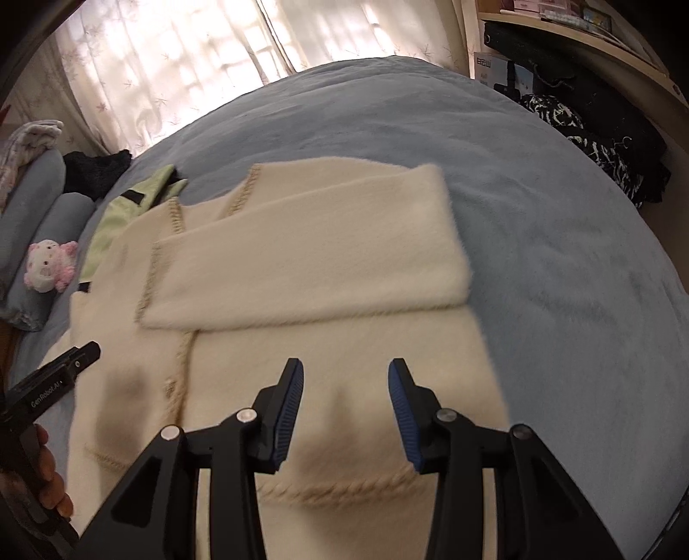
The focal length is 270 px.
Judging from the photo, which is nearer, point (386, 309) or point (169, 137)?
point (386, 309)

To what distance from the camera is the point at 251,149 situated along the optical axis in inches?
17.60

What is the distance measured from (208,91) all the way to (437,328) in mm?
1341

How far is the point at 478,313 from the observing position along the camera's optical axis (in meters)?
0.19

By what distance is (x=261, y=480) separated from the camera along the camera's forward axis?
139 millimetres

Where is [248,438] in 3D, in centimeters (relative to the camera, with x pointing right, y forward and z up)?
(-2.9, 6.7, -4.2)

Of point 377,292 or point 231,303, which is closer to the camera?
point 377,292

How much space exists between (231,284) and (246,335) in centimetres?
6.2

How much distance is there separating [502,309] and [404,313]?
8.2cm

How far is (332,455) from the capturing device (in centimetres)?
14.6

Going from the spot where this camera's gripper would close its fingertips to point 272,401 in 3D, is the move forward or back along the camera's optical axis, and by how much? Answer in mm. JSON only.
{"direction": "back", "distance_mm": 46}

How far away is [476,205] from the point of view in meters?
0.25

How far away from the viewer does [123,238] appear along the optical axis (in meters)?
0.33

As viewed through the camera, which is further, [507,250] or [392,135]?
[392,135]

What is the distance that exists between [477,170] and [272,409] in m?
0.34

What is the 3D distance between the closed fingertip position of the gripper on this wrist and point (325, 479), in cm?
7.9

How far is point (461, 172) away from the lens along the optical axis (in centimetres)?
28.3

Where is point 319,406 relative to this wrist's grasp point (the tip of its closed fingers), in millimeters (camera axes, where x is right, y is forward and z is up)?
(-19, 39, -38)

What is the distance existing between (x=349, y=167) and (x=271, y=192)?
109 millimetres

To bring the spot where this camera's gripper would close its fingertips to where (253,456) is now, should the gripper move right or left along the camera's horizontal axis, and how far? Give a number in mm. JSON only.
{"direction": "left", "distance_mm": 27}

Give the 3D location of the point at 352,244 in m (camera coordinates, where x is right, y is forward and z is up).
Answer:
(0.007, 0.241, 0.048)

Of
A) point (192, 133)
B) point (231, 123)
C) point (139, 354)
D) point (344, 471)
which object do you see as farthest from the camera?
point (192, 133)

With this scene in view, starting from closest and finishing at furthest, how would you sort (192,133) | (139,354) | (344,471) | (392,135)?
(344,471) < (139,354) < (392,135) < (192,133)

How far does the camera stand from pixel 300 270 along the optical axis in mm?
239

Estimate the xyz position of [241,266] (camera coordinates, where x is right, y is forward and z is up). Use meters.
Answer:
(-0.108, 0.258, 0.032)

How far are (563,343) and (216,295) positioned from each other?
1.028 ft

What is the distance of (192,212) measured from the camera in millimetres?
358
